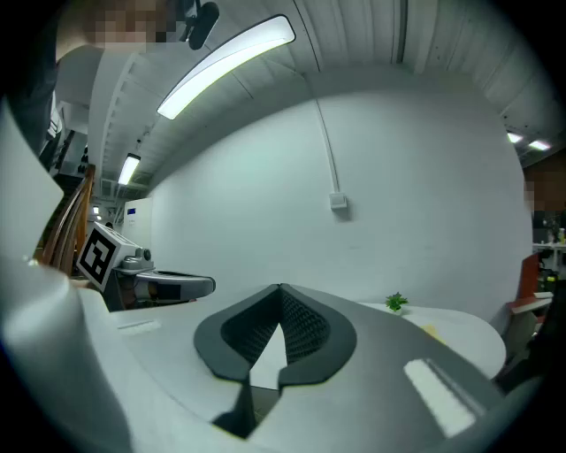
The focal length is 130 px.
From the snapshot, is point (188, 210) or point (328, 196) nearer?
point (328, 196)

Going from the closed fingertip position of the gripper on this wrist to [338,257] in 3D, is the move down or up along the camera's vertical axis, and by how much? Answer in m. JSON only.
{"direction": "down", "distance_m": 0.148}

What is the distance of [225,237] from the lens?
3.481ft

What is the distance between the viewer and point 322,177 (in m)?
0.768

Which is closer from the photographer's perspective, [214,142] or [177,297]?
[177,297]

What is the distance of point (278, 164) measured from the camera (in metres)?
0.895

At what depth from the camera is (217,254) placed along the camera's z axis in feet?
3.580

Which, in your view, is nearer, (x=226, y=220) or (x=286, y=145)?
(x=286, y=145)

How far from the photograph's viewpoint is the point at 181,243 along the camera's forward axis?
1.374m

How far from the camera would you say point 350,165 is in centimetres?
70.3

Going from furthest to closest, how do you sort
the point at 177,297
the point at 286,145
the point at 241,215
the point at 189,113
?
the point at 189,113 → the point at 241,215 → the point at 286,145 → the point at 177,297

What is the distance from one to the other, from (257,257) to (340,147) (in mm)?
915

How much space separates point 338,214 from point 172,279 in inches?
29.57

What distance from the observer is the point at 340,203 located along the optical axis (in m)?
0.676

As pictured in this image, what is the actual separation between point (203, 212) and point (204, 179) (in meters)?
0.363

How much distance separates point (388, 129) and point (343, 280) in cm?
97.4

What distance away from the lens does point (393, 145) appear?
0.597 metres

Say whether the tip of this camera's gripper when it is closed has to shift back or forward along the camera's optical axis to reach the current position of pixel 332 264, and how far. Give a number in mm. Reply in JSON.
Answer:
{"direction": "forward", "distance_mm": 608}

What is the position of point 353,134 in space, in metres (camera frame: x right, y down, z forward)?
(0.441, -0.551, 0.695)

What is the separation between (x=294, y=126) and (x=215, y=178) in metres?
0.847

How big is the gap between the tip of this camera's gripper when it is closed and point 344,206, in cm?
66.7

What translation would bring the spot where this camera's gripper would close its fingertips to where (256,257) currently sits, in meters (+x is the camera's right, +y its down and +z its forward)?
(-0.188, 0.201, 0.817)

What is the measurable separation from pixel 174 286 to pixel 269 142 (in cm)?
107.9

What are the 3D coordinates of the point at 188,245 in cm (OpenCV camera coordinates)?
(-105.9, 26.1, 130.3)

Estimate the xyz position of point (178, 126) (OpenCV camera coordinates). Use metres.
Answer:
(-1.454, -1.321, 1.318)

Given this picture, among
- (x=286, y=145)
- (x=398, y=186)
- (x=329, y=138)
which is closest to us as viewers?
(x=398, y=186)

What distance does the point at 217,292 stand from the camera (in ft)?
3.543
